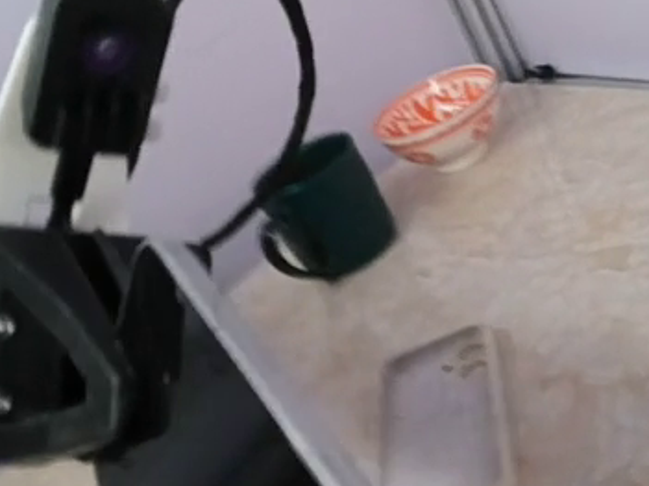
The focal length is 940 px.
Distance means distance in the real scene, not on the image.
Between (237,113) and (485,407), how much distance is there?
43.1 cm

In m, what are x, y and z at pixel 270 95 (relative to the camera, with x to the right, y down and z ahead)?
(-0.049, -0.134, 0.853)

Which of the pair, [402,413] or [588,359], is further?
[402,413]

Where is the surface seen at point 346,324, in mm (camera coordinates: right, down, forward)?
(15, 57, 660)

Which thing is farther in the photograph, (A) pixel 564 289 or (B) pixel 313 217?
(B) pixel 313 217

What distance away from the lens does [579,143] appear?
0.718 metres

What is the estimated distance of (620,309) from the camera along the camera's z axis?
0.516 metres

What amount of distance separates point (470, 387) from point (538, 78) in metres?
0.493

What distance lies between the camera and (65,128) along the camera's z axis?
263 millimetres

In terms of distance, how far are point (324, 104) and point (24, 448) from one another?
2.211ft

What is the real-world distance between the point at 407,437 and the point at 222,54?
17.22 inches

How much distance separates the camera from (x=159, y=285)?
0.199 m

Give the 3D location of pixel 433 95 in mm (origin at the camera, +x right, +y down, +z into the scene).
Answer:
(96, -131, 825)

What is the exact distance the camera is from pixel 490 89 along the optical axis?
751 millimetres

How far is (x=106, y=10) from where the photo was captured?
0.829 feet

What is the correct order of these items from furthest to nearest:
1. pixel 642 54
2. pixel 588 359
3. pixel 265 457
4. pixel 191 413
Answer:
1. pixel 642 54
2. pixel 588 359
3. pixel 191 413
4. pixel 265 457

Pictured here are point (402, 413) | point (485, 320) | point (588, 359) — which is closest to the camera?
point (588, 359)

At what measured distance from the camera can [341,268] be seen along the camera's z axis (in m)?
0.719

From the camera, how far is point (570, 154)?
709mm

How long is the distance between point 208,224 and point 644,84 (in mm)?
407

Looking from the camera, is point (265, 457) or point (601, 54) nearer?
point (265, 457)

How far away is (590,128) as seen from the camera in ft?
2.401

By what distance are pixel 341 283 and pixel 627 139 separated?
0.243 meters
